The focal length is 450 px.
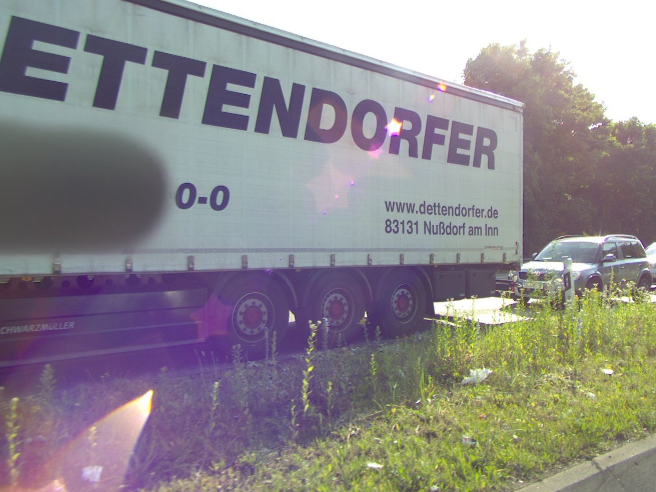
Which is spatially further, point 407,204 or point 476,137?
point 476,137

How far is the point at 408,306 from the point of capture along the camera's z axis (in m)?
7.11

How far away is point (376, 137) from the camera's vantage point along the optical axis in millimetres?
6592

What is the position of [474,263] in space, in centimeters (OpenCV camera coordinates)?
(277, 31, 878)

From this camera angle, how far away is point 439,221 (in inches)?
291

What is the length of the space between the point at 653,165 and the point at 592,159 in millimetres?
5471

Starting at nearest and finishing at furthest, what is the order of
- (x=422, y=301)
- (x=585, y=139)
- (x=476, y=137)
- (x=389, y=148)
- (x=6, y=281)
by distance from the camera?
(x=6, y=281) < (x=389, y=148) < (x=422, y=301) < (x=476, y=137) < (x=585, y=139)

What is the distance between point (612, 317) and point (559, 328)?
188cm

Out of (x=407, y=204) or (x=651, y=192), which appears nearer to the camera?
(x=407, y=204)

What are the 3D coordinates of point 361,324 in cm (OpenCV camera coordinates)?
(53, 123, 738)

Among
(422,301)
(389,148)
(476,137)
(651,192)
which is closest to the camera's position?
(389,148)

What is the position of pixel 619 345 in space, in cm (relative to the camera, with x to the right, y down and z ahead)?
(353, 116, 576)

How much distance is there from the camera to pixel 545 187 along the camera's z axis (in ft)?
124

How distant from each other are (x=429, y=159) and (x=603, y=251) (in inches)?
231

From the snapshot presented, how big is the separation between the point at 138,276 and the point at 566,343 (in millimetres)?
5627

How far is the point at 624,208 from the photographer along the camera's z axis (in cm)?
3931

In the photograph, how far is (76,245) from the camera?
13.7 ft

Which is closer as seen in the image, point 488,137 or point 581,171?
point 488,137

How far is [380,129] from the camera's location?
6.64 metres

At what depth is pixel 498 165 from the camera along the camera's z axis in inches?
331

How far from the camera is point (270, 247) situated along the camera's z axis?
5508 mm

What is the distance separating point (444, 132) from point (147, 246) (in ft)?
16.7

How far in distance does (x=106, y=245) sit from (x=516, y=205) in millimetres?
7299
